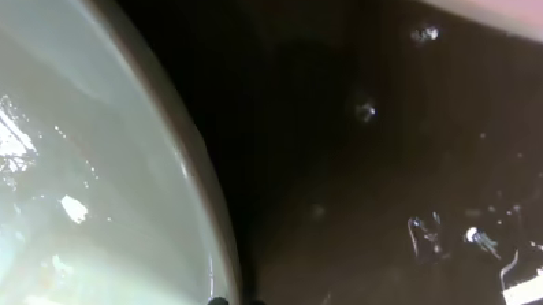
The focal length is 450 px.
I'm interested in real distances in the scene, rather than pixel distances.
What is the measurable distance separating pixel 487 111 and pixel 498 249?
0.03 meters

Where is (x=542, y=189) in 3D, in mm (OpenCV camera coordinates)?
(47, 6, 80)

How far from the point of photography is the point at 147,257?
4.19 inches

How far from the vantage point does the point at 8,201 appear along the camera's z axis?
0.11 metres

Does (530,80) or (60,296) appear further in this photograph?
(60,296)

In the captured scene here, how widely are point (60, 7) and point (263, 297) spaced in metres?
0.08

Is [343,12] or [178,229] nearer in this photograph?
[343,12]

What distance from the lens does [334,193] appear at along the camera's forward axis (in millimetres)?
92

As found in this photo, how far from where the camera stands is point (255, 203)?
98 millimetres

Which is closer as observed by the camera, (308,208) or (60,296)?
(308,208)

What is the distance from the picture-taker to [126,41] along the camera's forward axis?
0.283 feet

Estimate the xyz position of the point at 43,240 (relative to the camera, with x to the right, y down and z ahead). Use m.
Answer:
(-0.061, 0.023, 0.113)

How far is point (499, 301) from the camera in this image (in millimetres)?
92

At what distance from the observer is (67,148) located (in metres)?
0.10

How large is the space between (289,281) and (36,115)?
0.07 m

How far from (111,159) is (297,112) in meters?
0.04

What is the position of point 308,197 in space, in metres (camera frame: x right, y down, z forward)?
(0.007, 0.009, 0.093)

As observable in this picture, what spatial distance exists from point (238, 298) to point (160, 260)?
0.02 m

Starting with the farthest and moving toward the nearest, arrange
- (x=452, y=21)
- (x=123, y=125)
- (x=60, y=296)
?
(x=60, y=296) → (x=123, y=125) → (x=452, y=21)

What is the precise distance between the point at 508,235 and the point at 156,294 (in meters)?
0.08

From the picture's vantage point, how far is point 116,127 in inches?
3.73

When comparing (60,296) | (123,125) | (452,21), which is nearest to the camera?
(452,21)

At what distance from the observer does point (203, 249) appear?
0.332 ft
